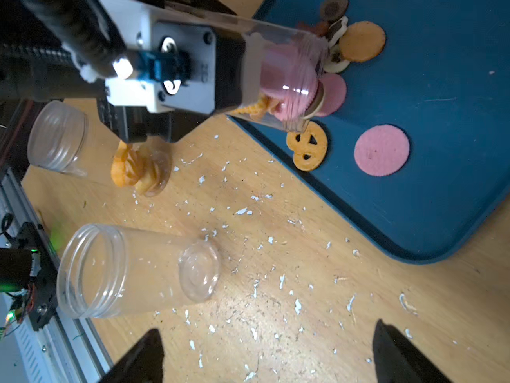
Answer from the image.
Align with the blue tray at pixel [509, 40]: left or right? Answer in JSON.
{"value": "right"}
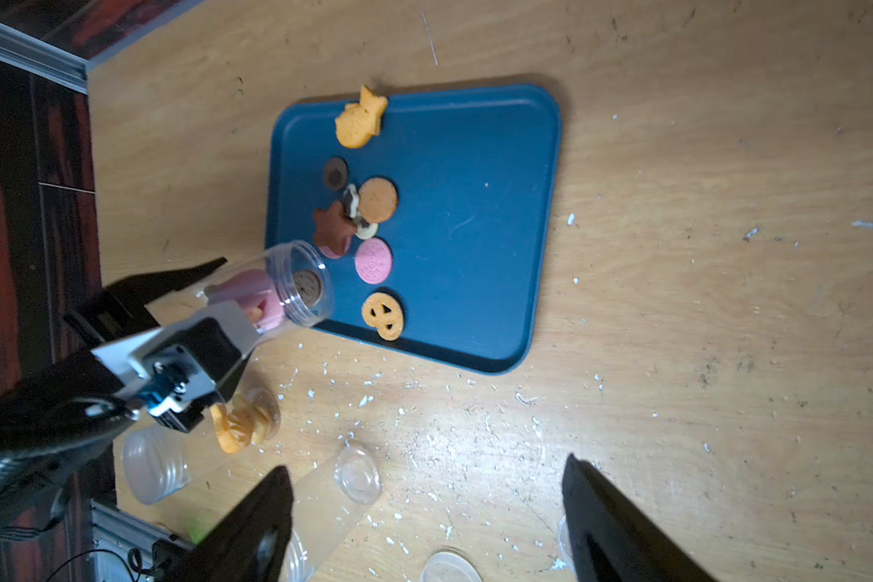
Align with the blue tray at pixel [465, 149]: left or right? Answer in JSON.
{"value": "right"}
